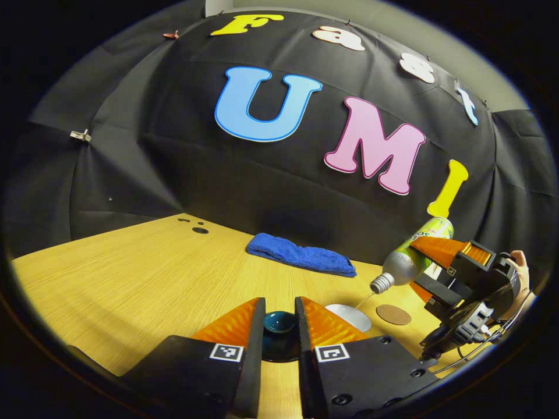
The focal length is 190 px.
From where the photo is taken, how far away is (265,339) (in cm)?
9.4

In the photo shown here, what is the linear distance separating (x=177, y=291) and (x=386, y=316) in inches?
15.37

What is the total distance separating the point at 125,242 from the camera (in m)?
0.279

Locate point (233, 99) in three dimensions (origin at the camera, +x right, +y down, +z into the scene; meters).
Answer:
(-0.156, -0.426, 0.509)

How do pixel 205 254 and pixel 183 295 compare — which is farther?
pixel 205 254

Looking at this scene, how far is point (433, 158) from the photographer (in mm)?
559

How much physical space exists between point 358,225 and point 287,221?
268mm

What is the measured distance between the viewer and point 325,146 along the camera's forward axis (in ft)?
1.890

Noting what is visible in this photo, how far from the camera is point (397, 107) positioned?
0.532m

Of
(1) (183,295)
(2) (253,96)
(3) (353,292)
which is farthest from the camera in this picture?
(2) (253,96)

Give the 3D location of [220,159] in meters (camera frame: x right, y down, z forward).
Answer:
(-0.202, -0.193, 0.587)

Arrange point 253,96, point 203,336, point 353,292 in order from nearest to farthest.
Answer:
1. point 203,336
2. point 353,292
3. point 253,96

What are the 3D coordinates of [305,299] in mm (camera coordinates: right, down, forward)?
(21, 83, 133)

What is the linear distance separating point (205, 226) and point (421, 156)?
902 mm

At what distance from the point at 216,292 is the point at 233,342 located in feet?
0.715

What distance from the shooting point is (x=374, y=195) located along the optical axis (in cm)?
61.1

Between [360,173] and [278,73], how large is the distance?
1.708 feet

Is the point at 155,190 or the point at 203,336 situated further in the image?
the point at 155,190

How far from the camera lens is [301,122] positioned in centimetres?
55.5

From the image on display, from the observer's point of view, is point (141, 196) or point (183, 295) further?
point (141, 196)

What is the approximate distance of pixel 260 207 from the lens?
0.639 meters

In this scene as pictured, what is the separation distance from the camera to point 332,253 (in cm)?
63.3

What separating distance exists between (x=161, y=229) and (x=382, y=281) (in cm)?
52.6
